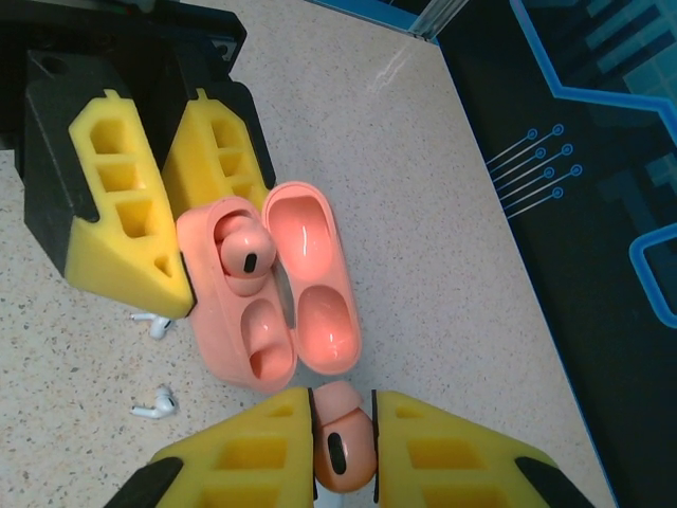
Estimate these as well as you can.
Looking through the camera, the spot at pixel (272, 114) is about 52 centimeters away.
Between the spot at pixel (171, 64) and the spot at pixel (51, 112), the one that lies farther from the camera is the spot at pixel (171, 64).
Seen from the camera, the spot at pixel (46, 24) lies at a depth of 11 centimeters.
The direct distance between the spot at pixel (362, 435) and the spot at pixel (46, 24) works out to 13 centimeters.
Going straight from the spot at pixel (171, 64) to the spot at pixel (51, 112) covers 4 centimeters.
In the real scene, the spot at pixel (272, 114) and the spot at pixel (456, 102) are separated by 41 centimeters, point to point.
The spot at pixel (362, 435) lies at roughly 8 centimeters from the camera.
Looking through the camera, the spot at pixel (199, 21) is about 15 centimeters away.
